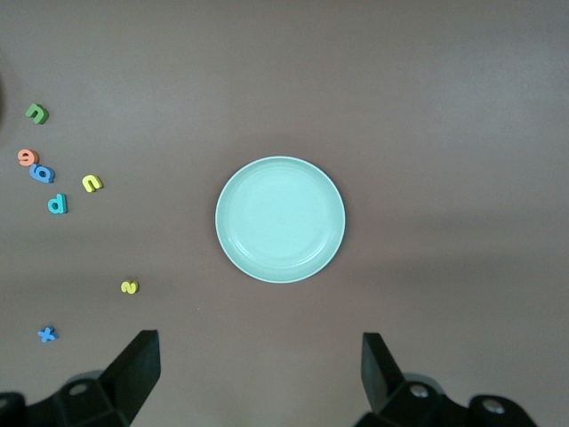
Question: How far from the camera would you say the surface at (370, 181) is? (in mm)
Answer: 537mm

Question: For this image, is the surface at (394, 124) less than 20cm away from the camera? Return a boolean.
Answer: false

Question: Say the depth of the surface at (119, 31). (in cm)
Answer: 50cm

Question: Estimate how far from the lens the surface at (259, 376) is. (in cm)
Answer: 61cm

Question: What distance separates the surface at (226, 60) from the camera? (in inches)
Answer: 20in

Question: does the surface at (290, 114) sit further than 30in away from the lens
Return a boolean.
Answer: false

